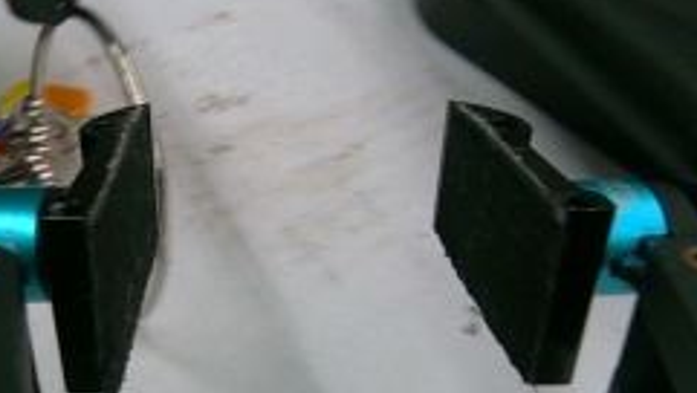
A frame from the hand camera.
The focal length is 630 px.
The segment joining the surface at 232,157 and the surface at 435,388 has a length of 4.4 inches.
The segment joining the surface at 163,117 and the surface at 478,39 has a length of 5.2 inches.
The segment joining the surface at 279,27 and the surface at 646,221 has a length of 9.6 inches.
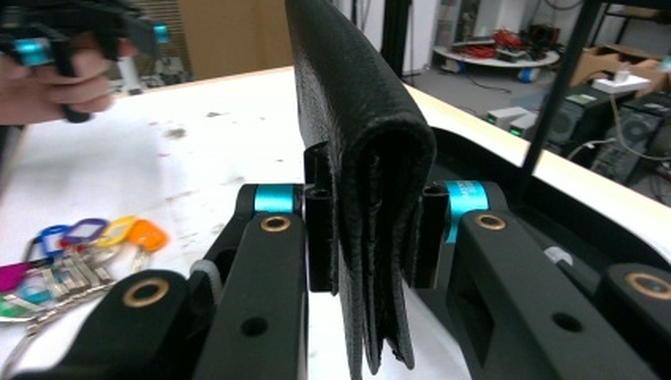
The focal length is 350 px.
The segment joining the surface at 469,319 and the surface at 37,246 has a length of 12.8 inches.
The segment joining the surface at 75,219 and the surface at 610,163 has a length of 70.2 inches.
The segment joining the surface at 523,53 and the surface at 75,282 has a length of 122.6 inches.
